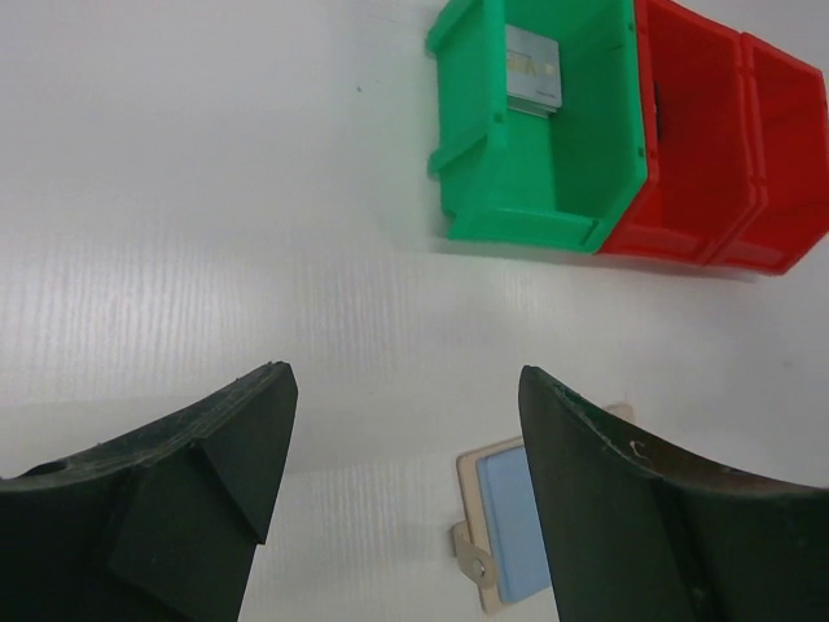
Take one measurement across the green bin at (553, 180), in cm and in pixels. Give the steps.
Physical span ≈ 13.0 cm
Opposite edges: (441, 128), (642, 123)
Span in pixels = √((642 − 441)² + (128 − 123)²) = 201 px
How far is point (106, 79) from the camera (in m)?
0.259
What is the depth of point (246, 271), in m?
0.281
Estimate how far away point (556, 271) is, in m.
0.381
